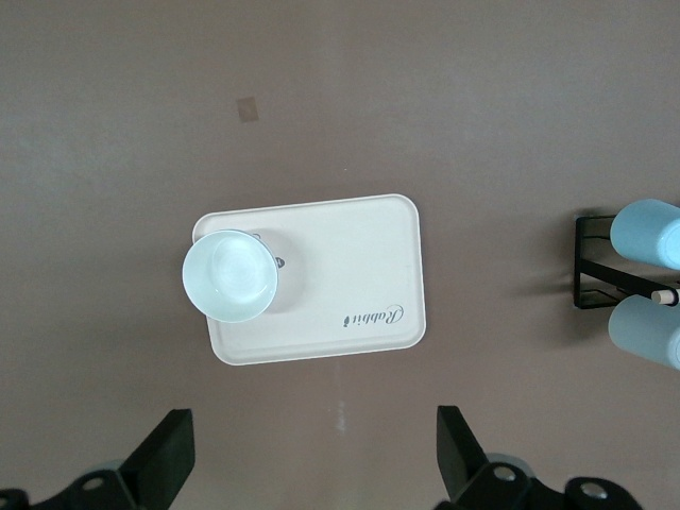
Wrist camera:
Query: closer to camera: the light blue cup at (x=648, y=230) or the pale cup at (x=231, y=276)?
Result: the light blue cup
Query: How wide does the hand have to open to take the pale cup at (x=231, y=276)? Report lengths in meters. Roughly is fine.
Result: About 0.12m across.
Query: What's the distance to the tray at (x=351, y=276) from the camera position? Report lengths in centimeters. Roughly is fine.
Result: 58cm or so.
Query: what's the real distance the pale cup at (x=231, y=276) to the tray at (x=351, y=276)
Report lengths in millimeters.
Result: They're about 164mm apart.
